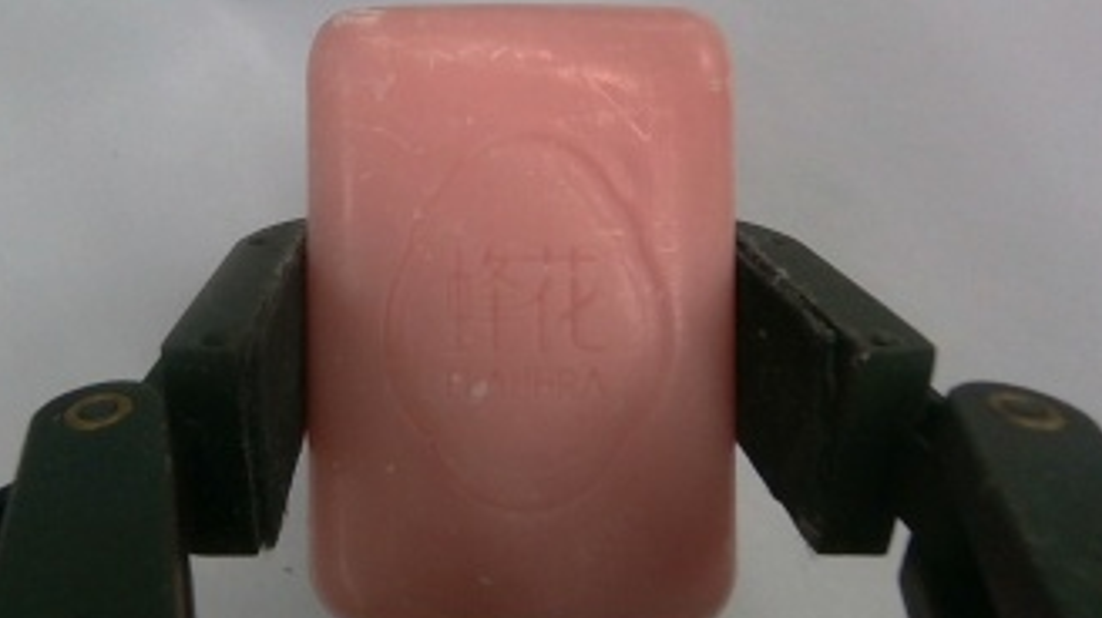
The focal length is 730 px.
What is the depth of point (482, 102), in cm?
7.6
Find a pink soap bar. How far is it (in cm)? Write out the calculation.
Pixel: (525, 213)
Edge pixels: (310, 320), (730, 320)
Size in the image = 730 - 310 = 420 px
Physical size ~ 4.6 cm
Depth = focal length * physical size / size in the image = 730 * 4.6 / 420 = 8.0 cm
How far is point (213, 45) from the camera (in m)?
0.157
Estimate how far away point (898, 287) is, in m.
0.149
